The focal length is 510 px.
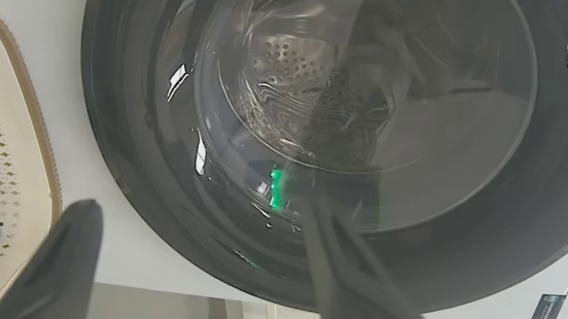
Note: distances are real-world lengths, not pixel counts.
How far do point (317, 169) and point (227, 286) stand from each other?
17.8 centimetres

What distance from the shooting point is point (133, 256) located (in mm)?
594

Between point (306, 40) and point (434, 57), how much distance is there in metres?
0.113

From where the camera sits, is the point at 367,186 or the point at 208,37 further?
the point at 367,186

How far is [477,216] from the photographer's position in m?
0.492

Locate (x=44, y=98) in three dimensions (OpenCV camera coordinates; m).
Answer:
(-0.235, -0.059, 0.473)

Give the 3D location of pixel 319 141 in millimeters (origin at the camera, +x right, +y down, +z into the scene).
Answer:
(35, -18, 530)

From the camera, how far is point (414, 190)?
0.512m

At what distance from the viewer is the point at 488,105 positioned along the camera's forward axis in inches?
18.07

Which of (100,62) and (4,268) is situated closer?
(100,62)

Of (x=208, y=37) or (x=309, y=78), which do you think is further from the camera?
(x=309, y=78)

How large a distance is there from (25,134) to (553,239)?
0.503m

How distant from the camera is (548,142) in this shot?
1.456ft

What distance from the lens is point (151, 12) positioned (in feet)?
1.246

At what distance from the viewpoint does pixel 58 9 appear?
41.5 cm

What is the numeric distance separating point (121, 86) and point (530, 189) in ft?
1.181

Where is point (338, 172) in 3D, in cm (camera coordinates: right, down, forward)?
(5.4, 1.4, 53.7)

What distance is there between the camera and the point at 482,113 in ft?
1.527

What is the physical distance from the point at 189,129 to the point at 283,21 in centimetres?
13.2

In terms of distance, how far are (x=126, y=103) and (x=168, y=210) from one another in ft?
0.396

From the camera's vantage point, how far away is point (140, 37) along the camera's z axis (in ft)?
1.282
